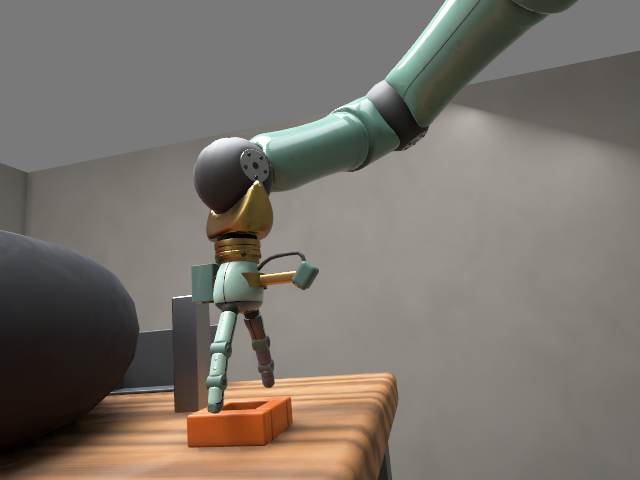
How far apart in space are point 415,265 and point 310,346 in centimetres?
67.4

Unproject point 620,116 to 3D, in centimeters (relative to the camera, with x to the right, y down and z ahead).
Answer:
(142.6, -58.6, 201.2)

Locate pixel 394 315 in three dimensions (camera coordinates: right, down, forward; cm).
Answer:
(36.9, 37.4, 210.1)

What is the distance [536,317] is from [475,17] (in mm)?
1888

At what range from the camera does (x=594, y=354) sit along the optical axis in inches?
73.80

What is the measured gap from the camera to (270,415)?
0.988 feet

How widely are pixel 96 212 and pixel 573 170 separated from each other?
2.660m

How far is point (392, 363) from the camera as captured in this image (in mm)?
2065

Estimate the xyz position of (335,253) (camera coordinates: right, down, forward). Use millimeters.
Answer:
(81, 71, 2223)

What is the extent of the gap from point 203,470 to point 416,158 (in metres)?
2.116

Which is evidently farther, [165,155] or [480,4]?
[165,155]

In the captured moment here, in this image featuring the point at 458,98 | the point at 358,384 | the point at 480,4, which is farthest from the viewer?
the point at 458,98

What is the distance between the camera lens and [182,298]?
459 mm

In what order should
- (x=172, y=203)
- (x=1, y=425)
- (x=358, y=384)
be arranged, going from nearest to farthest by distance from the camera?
(x=1, y=425)
(x=358, y=384)
(x=172, y=203)

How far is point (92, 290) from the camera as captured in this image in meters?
0.360

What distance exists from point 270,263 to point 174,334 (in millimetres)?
1846

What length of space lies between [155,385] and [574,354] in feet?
6.180

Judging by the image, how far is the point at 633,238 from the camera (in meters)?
1.915

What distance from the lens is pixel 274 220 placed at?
2.333 meters

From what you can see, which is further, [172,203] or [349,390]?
[172,203]

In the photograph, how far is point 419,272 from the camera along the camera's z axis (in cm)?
210.7

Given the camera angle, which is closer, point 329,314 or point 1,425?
point 1,425

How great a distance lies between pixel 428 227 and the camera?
84.01 inches
